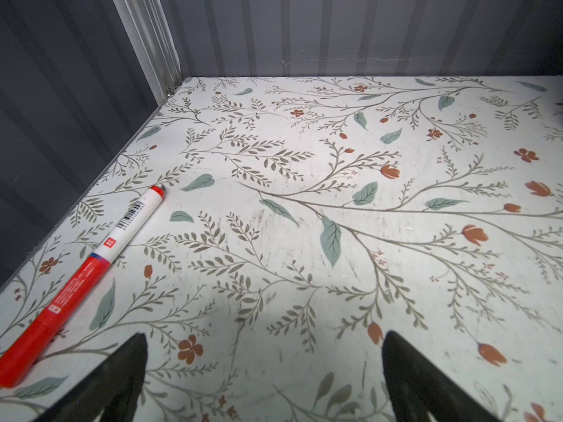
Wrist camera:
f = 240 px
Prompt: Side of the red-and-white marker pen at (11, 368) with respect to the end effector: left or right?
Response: Left

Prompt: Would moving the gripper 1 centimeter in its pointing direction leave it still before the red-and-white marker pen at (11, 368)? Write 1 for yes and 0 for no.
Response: 1

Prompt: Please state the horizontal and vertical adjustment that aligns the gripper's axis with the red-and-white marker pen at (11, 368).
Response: Left by 14.1 cm and down by 4.6 cm

